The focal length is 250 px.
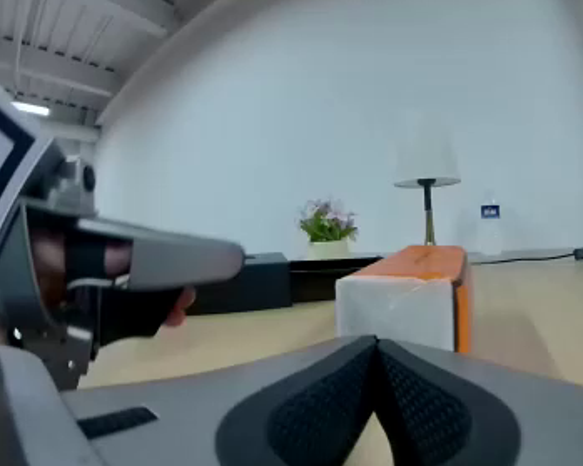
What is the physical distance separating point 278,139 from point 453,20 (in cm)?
94.8

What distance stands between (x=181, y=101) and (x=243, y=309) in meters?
1.882

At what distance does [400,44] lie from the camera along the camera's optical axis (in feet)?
2.707

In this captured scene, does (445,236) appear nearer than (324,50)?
Yes

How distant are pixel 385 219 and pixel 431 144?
483 millimetres

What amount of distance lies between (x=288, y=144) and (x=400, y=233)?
658 millimetres

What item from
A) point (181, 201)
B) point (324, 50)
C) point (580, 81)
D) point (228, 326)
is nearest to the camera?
point (228, 326)

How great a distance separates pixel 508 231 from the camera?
2.067 ft

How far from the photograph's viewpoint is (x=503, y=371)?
58 millimetres

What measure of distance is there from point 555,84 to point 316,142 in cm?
99.7

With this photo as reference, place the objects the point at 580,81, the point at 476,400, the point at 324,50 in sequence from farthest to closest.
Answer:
the point at 324,50 → the point at 580,81 → the point at 476,400

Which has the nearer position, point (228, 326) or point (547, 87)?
point (228, 326)

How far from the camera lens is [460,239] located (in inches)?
29.09

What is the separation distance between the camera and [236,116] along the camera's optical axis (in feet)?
4.520

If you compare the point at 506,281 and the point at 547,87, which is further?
the point at 547,87

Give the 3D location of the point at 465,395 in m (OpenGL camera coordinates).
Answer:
(0.044, -0.047, -0.052)

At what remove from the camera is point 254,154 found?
50.80 inches

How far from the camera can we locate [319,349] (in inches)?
3.97

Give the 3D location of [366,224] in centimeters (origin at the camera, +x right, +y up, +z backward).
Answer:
(28.7, 3.1, -95.5)

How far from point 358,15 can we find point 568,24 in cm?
93.8

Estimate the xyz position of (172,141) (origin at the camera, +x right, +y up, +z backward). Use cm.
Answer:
(-86.5, 61.9, -178.7)

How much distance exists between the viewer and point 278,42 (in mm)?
1216

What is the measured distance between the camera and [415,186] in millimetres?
521
